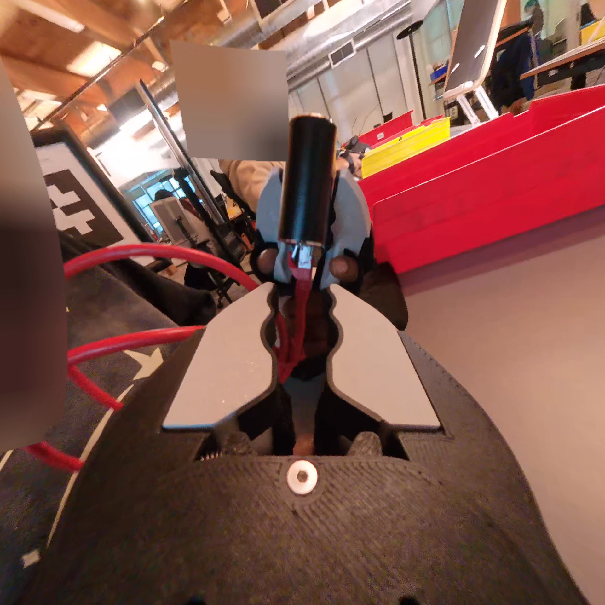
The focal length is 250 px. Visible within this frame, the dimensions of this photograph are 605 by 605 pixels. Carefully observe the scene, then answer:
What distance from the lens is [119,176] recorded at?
4740 mm

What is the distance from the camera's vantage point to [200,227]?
7.697 ft

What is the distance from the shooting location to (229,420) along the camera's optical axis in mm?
64

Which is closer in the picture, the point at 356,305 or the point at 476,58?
the point at 356,305

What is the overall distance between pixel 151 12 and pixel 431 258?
17.886ft

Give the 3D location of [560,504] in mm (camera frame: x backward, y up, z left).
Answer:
(-117, -93, -119)

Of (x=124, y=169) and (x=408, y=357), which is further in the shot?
(x=124, y=169)

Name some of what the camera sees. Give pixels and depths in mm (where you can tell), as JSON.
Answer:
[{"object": "bare table", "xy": [507, 327], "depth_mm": 204}, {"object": "red cord", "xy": [299, 294]}, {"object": "dark rug", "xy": [98, 320], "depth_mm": 238}, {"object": "coupler", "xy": [308, 176], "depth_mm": 109}, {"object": "red bin", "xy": [491, 196], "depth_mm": 270}]

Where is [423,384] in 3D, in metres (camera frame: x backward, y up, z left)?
(-0.074, -0.024, -0.035)

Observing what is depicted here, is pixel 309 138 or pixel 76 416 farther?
pixel 76 416

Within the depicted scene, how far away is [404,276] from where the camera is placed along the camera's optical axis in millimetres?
331

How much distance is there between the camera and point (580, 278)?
0.700 ft

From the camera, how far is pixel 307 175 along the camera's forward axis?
4.29 inches

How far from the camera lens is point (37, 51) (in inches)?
121.84

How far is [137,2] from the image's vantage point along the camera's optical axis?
322.2cm

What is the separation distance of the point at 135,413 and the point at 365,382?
0.203 feet

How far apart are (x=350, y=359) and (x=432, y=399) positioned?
0.082 ft

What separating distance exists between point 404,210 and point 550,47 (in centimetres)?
615.1
